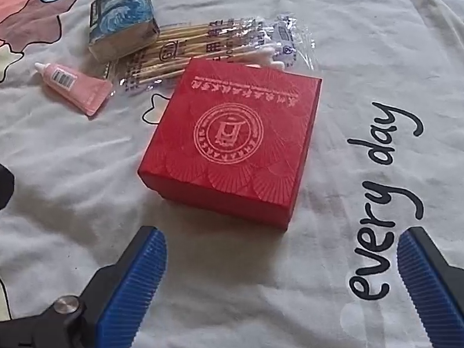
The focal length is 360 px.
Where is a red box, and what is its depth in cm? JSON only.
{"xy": [229, 142], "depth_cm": 15.5}
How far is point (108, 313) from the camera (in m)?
0.071
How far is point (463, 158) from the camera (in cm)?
19.4
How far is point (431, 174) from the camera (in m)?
0.189
